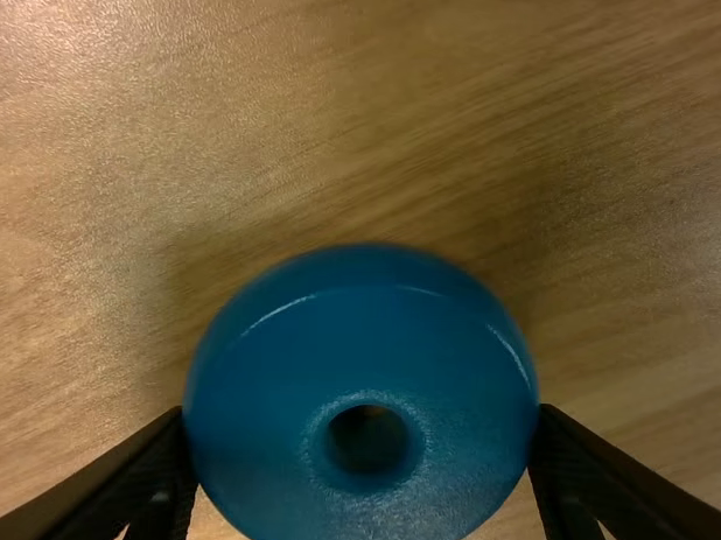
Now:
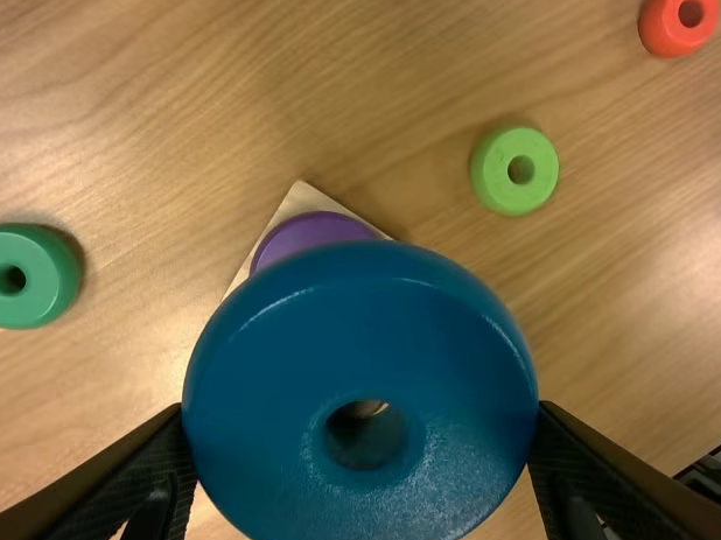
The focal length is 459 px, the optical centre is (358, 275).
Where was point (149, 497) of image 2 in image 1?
on the gripper
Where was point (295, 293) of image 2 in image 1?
moved
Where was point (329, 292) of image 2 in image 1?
moved
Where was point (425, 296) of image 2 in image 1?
moved
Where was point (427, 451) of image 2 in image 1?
moved
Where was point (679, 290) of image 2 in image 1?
out of view
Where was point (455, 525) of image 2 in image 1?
moved
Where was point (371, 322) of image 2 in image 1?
moved
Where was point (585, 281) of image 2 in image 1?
out of view
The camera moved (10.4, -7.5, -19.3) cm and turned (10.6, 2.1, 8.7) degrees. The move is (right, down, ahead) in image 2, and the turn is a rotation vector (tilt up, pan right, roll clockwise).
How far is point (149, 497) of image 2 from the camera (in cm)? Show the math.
In image 1: it moves with the camera, so can't triangulate
Estimated depth ~ 6.6 cm
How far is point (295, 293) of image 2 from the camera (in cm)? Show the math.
In image 1: it moved, so can't triangulate
Estimated depth ~ 7.2 cm
